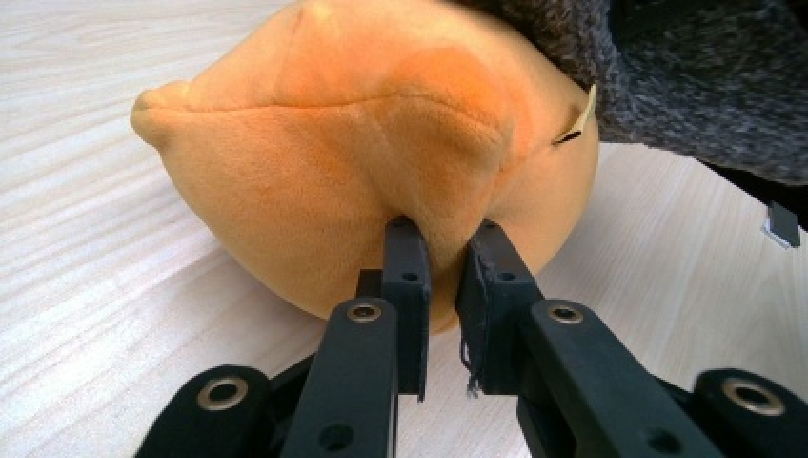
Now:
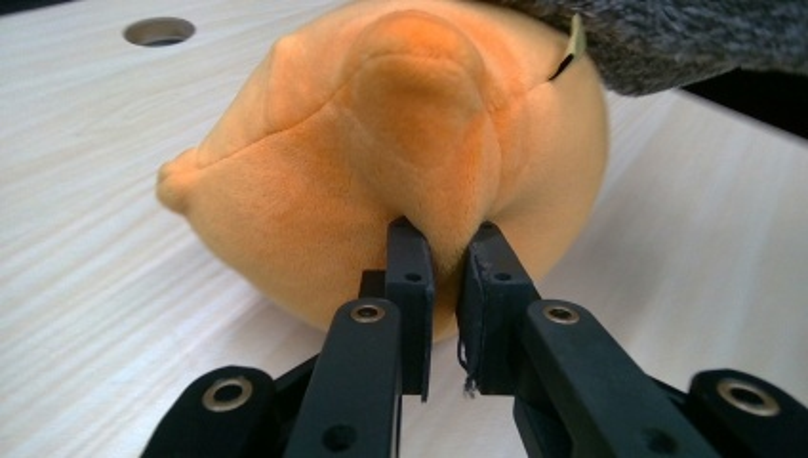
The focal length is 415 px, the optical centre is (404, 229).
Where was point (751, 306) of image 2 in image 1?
[681, 318]
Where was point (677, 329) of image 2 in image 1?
[618, 331]
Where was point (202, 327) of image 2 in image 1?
[151, 274]
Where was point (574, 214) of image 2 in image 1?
[554, 204]
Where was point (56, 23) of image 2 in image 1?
out of view
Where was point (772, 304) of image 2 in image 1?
[697, 319]
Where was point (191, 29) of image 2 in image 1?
out of view
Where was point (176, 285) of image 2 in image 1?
[124, 226]
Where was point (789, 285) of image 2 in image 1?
[712, 304]
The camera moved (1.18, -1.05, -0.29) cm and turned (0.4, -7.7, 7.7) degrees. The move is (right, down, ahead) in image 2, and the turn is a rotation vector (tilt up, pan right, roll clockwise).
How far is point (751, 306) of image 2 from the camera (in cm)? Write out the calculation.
Same point in image 1: (681, 318)
Lens distortion: small
Without the rotation = (681, 318) rotated by (-0.4, 7.7, -7.7) degrees = (782, 285)
Shift in x = 782 − 751 = 31 px
Pixels from centre = 782 − 404 = 378 px
Depth = (focal length × move right − pixels from centre × move ahead) ÷ shift = (415 × 1.18 − 378 × (-0.29)) ÷ 31 = (489.7 − (-109.62)) ÷ 31 = 599.32 ÷ 31 = 19.3 cm
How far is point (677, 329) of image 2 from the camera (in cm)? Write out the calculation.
Same point in image 1: (618, 331)
Lens distortion: small
Without the rotation = (618, 331) rotated by (-0.4, 7.7, -7.7) degrees = (708, 307)
Shift in x = 708 − 677 = 31 px
Pixels from centre = 708 − 404 = 304 px
Depth = (focal length × move right − pixels from centre × move ahead) ÷ shift = (415 × 1.18 − 304 × (-0.29)) ÷ 31 = (489.7 − (-88.16)) ÷ 31 = 577.86 ÷ 31 = 18.6 cm
